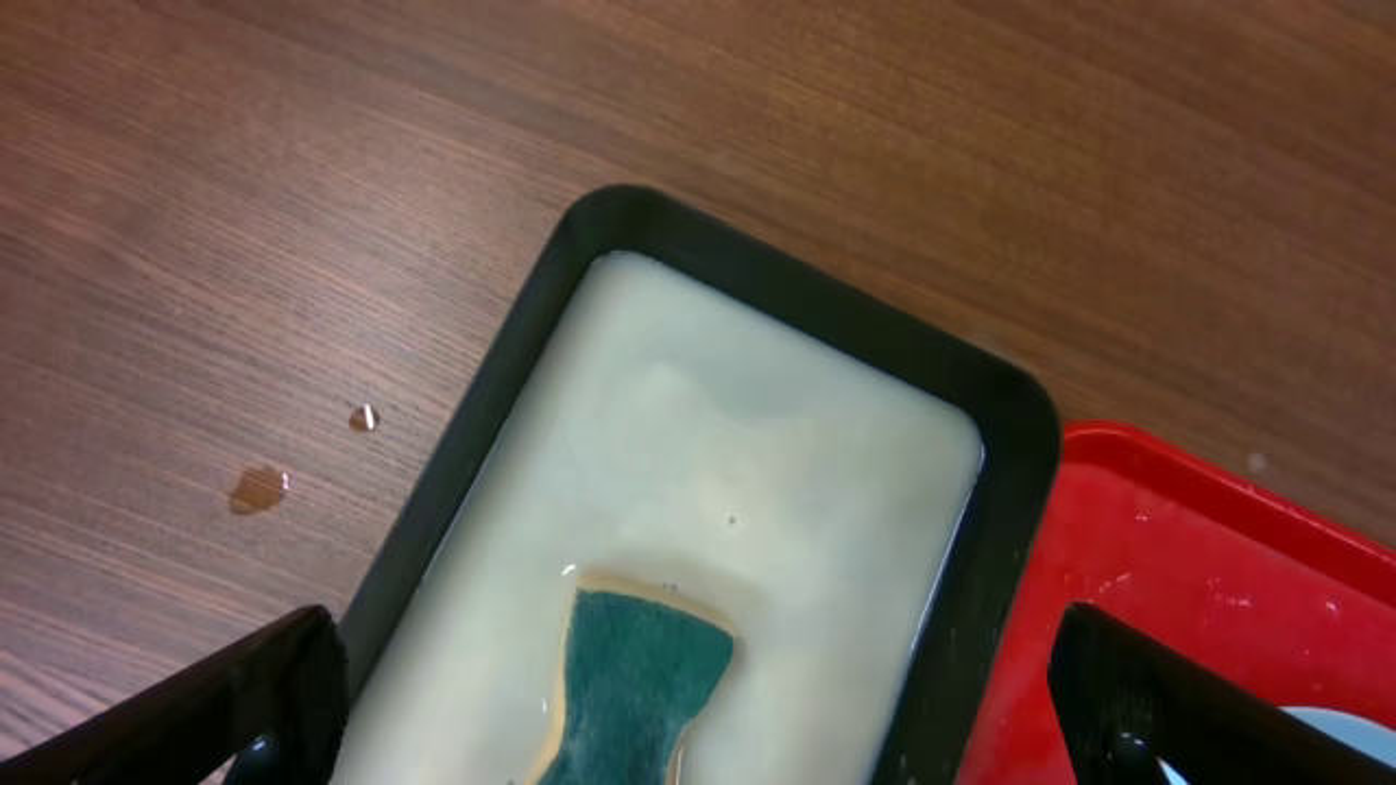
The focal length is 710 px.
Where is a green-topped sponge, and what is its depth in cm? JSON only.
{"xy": [646, 653], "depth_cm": 24.5}
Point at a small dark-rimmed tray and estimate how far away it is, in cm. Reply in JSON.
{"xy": [622, 219], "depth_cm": 25.2}
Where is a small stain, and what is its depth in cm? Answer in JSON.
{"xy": [265, 482], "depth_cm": 24.4}
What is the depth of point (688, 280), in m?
0.28
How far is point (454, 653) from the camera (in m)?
0.24
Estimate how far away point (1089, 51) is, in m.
0.33
